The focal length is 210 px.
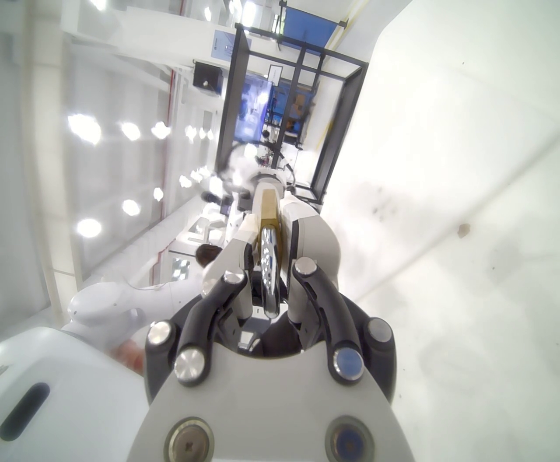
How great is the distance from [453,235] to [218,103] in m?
5.67

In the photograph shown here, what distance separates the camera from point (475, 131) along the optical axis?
0.19 m

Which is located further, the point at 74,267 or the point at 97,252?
the point at 97,252

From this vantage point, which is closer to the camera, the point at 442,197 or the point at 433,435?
the point at 433,435

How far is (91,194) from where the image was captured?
3.07 meters

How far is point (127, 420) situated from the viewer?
258 mm

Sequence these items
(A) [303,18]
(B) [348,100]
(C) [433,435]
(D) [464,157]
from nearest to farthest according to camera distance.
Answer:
(C) [433,435] → (D) [464,157] → (B) [348,100] → (A) [303,18]

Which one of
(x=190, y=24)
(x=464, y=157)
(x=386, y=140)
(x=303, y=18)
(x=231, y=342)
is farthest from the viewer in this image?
(x=303, y=18)

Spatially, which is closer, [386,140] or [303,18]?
[386,140]

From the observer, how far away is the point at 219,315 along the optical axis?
0.07 m

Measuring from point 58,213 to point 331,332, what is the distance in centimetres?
378.9

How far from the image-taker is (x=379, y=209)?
323 millimetres

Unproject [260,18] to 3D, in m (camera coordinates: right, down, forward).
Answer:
(-0.222, -3.684, 3.592)

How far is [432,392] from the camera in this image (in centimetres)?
17.3

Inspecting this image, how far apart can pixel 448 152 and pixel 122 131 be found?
432.1 cm

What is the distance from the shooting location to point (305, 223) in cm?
10.0

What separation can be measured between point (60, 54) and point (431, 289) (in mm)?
3658

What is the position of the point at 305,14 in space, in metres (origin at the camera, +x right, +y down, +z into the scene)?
(0.514, -3.328, 3.162)

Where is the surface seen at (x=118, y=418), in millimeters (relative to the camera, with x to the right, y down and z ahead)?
(-204, 258, 254)

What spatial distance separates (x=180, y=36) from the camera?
9.373 ft

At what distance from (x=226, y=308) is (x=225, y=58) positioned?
3.92m

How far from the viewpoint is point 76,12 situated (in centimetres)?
210.5

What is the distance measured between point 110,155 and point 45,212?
1.19 m
